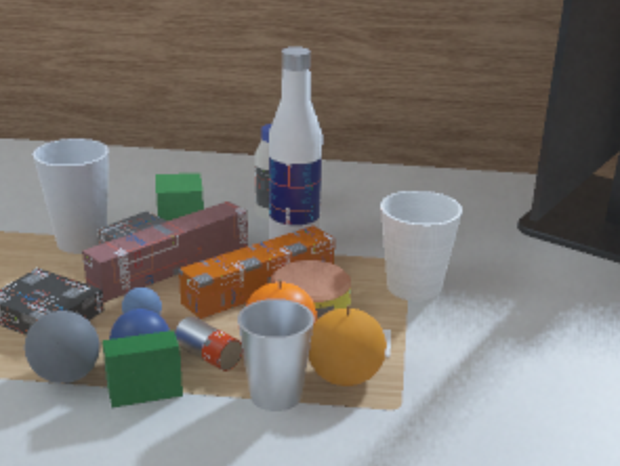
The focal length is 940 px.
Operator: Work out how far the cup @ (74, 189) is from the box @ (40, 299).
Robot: 15 cm
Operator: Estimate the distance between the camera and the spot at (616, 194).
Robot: 116 cm
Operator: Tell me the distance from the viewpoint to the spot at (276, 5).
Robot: 139 cm
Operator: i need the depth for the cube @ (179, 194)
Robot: 113 cm
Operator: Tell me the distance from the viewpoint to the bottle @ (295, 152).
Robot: 104 cm
